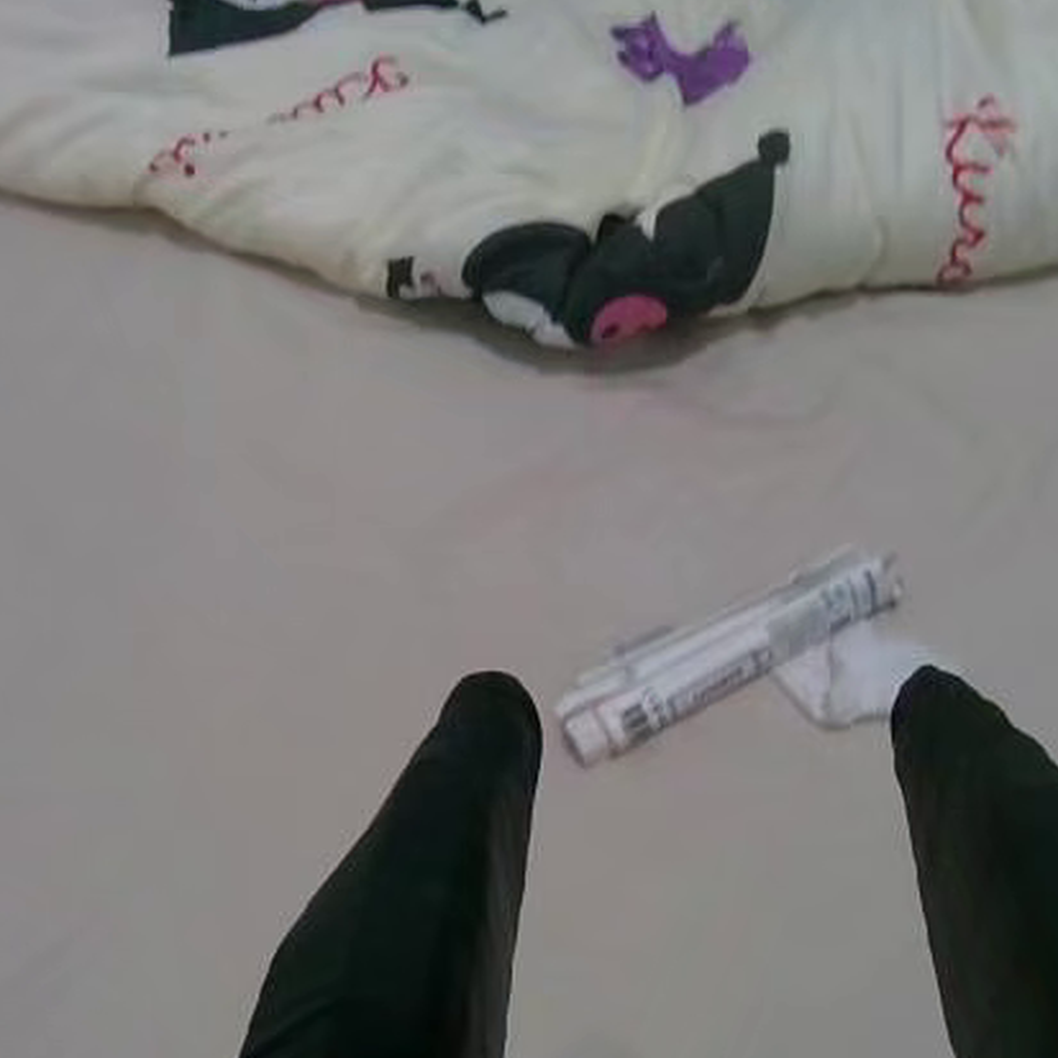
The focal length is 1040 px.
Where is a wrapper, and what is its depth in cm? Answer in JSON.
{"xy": [728, 657], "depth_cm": 39.1}
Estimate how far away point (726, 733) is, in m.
0.386
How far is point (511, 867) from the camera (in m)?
0.089
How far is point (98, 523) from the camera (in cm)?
45.7
